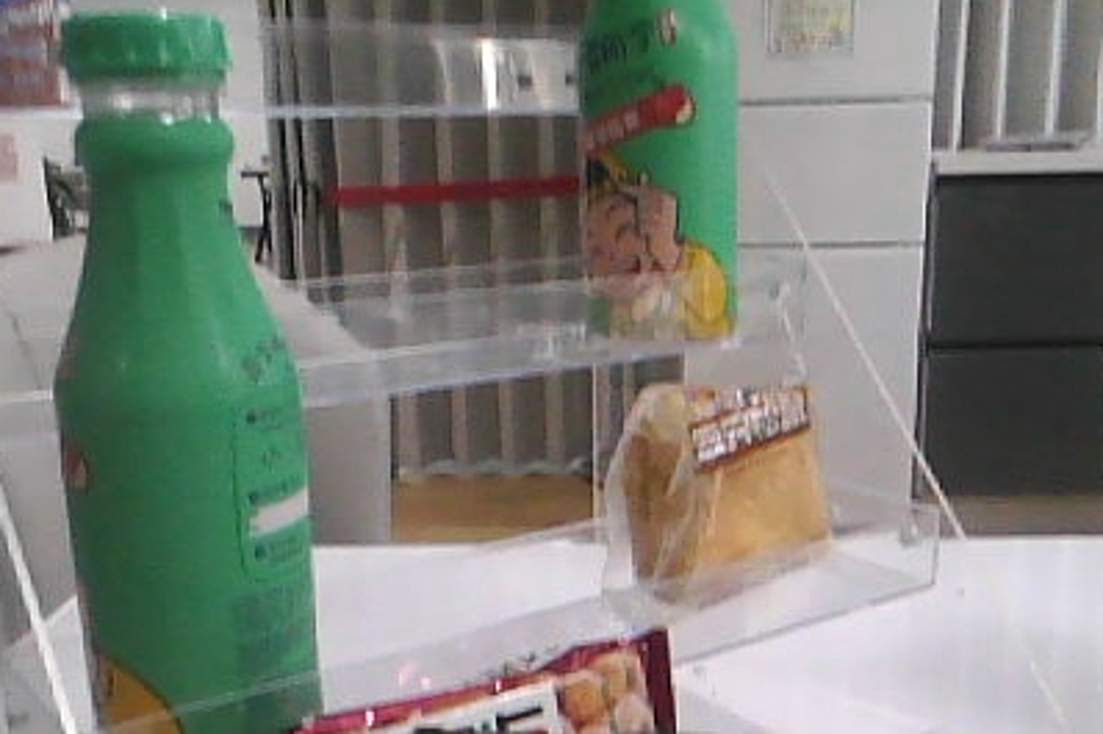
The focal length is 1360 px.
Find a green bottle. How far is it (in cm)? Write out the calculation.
Position in the image: (178, 378)
Endpoints: (60, 410), (297, 385)
Apparent size = sqrt((297 - 60)^2 + (410 - 385)^2) = 238 px
Real size: about 6.3 cm
Depth = focal length * real size / apparent size = 1360 * 6.3 / 238 = 36.0 cm
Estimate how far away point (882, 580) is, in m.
0.541
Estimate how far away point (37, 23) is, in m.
0.462
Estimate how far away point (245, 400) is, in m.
0.366
